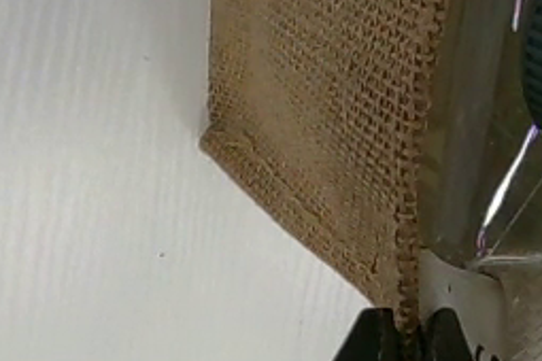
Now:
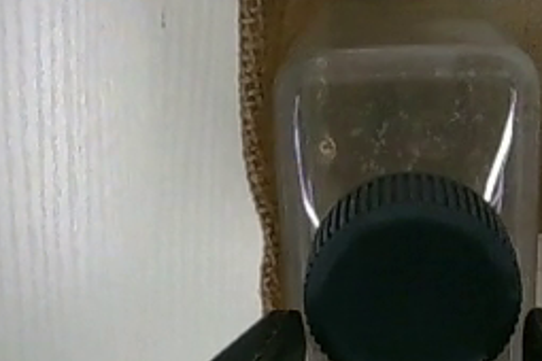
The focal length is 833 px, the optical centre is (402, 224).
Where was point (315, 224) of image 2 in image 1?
out of view
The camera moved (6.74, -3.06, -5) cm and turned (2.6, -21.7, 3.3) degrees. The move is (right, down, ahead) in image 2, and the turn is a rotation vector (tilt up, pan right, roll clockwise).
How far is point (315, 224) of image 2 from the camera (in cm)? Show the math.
In image 1: out of view, so can't triangulate
Depth by eye ≈ 14.0 cm
